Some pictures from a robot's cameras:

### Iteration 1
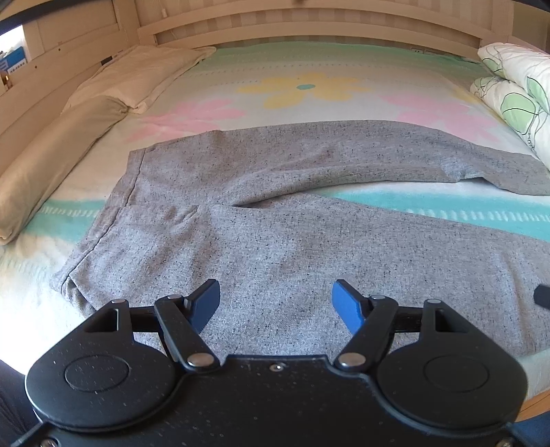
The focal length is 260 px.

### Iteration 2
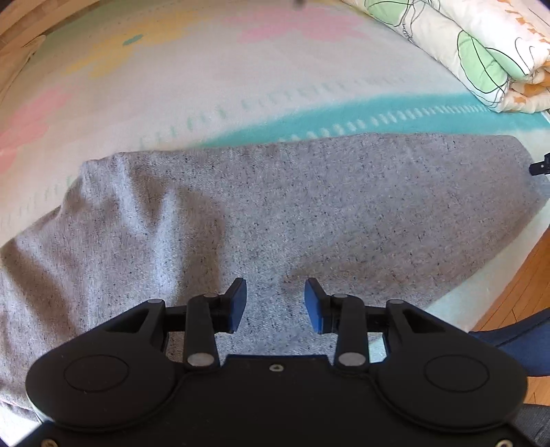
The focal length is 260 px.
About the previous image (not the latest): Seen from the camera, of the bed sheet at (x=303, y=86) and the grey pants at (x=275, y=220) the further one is the bed sheet.
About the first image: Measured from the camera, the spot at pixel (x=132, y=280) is 24.2 centimeters away.
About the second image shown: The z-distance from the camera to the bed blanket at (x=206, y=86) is 30.4 centimeters.
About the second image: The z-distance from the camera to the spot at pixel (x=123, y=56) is 34.2 centimeters.
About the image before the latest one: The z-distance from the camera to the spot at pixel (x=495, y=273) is 20.7 centimeters.
